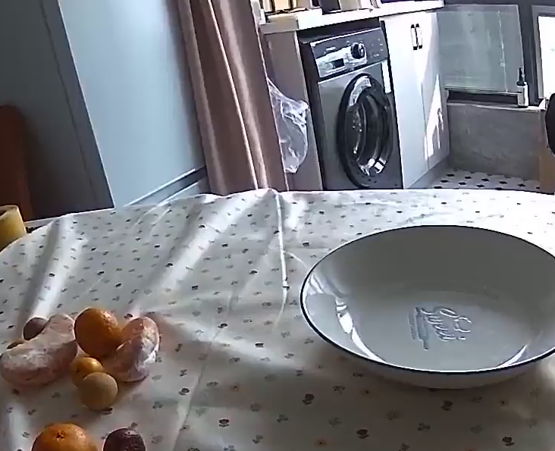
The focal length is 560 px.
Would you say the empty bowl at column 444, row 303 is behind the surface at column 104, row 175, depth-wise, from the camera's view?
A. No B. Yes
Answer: A
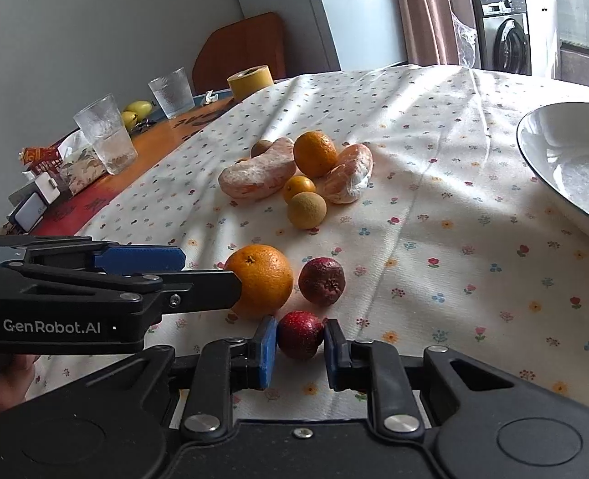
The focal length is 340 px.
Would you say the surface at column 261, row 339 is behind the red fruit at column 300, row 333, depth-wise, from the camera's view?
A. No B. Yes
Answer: A
